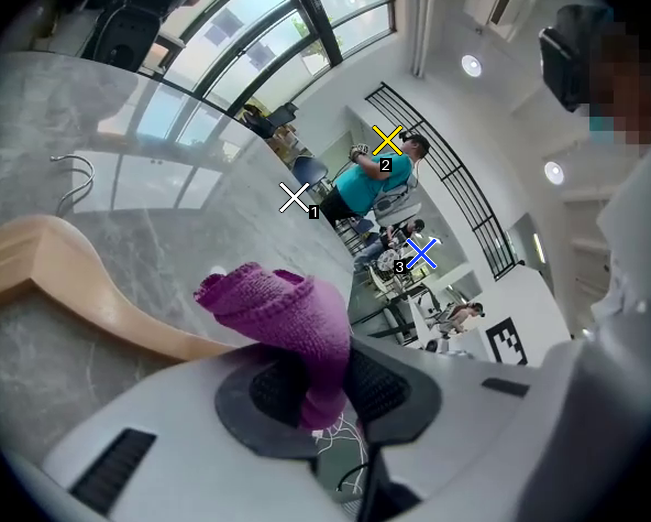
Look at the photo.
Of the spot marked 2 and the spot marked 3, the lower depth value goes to the spot marked 2.
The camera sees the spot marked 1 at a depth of 0.46 m.
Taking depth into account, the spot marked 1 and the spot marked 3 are 6.54 m apart.
